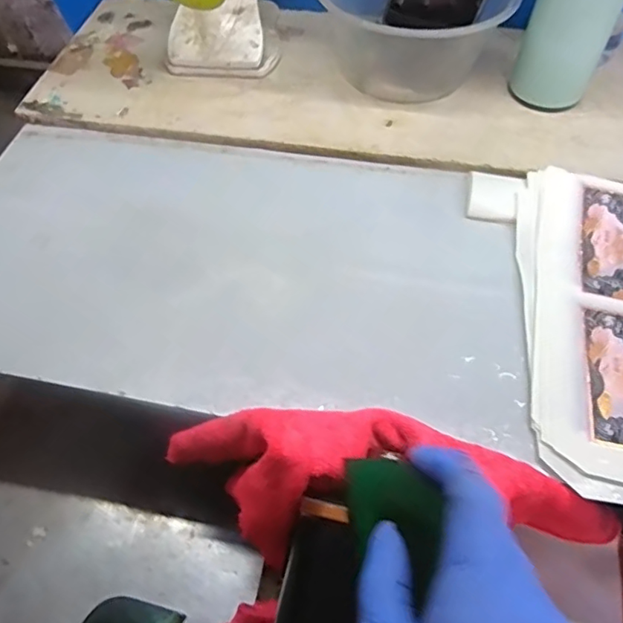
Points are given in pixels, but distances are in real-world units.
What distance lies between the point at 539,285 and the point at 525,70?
0.213 m

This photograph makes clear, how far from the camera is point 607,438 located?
1.067ft

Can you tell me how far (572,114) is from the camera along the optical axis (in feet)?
1.603

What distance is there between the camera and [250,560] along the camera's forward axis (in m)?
0.399

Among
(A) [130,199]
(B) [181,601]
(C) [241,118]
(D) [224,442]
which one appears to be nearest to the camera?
(D) [224,442]

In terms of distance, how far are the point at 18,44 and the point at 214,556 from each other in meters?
0.676

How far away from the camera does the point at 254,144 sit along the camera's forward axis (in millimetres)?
469

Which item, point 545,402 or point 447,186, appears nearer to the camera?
point 545,402

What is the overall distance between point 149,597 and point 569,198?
422 mm

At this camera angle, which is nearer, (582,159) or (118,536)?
(118,536)

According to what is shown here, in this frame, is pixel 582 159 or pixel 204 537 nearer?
pixel 204 537

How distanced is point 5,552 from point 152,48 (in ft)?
1.544

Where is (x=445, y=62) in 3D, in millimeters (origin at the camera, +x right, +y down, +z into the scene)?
(116, -219, 486)

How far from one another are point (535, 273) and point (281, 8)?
405 millimetres

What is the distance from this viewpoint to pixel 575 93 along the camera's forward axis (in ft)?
1.592

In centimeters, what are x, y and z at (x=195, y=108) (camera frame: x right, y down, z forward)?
(-10.6, -18.3, 48.8)

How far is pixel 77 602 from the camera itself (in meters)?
0.375

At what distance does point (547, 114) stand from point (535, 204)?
12.3cm

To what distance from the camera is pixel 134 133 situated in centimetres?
48.0

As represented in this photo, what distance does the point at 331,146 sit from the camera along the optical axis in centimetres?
46.7

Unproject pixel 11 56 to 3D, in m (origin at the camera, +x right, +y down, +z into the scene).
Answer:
(-0.398, -0.338, 0.705)

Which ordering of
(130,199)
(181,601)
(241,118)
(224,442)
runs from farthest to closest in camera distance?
(241,118), (130,199), (181,601), (224,442)

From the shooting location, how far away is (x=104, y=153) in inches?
18.26
